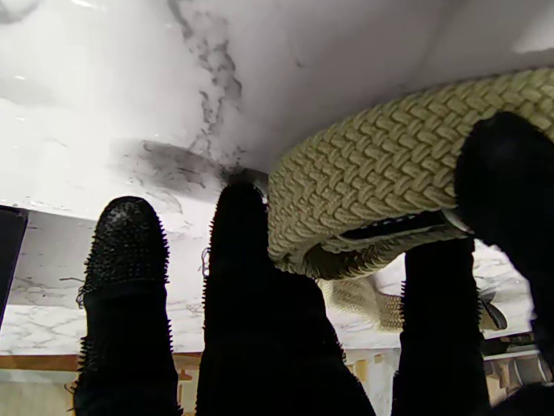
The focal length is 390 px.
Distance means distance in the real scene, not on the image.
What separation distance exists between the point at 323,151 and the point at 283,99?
19 millimetres

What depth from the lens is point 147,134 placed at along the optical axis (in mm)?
119

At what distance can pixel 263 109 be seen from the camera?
110 mm

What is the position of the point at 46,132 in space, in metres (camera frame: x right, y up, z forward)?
(-0.063, 0.021, 0.117)

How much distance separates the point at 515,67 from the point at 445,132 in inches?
1.32

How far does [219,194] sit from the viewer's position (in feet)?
0.505

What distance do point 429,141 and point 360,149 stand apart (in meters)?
0.016

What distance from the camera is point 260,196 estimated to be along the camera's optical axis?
144 mm

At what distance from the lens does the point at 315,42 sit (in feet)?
0.293

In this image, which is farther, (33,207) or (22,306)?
(22,306)

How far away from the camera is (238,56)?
0.093m

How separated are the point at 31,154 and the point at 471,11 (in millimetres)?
128

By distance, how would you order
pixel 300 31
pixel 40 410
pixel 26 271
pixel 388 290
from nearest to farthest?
pixel 300 31 < pixel 26 271 < pixel 388 290 < pixel 40 410

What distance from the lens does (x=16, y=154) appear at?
126 mm

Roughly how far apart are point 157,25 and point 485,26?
0.243ft

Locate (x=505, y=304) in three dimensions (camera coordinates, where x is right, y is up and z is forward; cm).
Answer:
(27.9, -11.9, 44.7)

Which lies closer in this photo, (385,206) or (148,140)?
(385,206)

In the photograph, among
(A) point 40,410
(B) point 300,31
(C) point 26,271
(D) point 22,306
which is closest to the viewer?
(B) point 300,31

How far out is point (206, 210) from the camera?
6.56 inches

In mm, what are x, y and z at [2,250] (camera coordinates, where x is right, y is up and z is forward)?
(-94, -14, 150)

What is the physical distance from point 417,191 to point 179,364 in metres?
0.719

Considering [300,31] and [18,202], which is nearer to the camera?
[300,31]

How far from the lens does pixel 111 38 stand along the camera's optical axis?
88 mm
